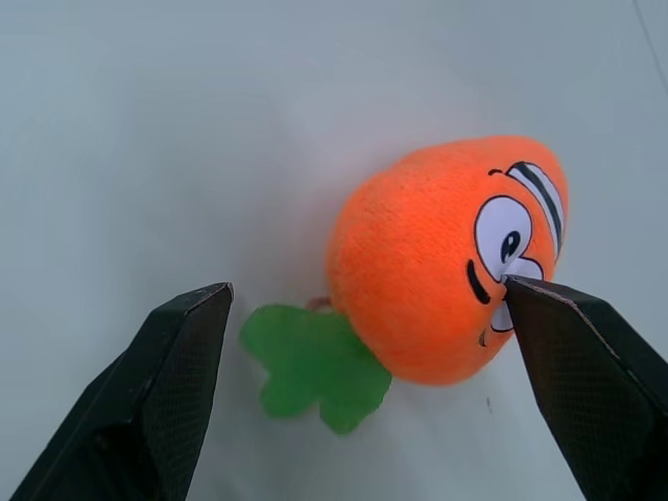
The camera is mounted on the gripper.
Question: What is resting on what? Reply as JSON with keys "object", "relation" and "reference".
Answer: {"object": "orange plush toy", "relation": "on", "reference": "pale surface"}

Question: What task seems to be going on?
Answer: Picking up a plush toy

Question: does the camera sit more than 5 centimetres from point (338, 391)
(Y/N)
Answer: Y

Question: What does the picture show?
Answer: An orange plush toy with a cartoon face and green felt leaves lies on a plain pale surface, with two dark gripper fingers at the lower edges of the view.

